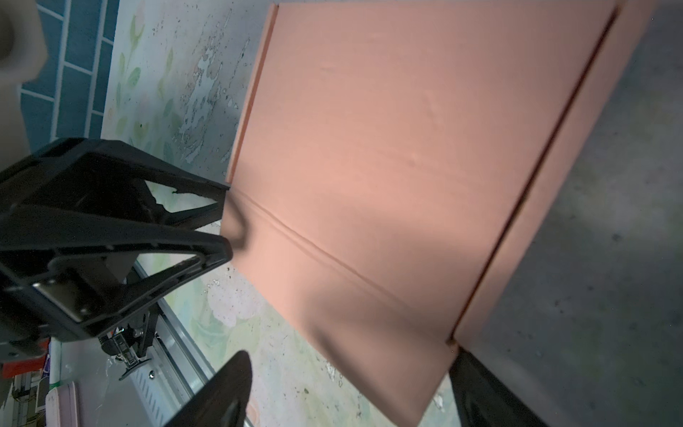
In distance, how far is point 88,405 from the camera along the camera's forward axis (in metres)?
0.43

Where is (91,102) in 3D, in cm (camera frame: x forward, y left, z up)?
(48.1, 47.4, 19.6)

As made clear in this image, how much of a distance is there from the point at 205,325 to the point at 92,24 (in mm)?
555

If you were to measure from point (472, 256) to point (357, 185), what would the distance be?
48mm

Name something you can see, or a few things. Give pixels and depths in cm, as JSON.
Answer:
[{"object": "box", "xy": [406, 165], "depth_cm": 8.9}]

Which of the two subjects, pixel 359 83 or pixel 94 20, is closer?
pixel 359 83

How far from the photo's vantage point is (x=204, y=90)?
25.8 cm

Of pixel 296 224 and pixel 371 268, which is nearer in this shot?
pixel 371 268

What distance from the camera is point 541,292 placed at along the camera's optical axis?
9.8 cm

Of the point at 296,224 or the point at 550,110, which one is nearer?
the point at 550,110

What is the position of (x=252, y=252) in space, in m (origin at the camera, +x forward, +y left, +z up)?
(0.133, 0.048, -0.020)

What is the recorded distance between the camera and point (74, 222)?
0.309ft

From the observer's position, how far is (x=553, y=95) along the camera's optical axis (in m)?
0.07

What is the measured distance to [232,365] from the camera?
0.270ft

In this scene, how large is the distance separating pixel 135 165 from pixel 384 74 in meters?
0.13

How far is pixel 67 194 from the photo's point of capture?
0.11 metres

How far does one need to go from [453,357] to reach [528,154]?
64mm

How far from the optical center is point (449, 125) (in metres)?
0.08
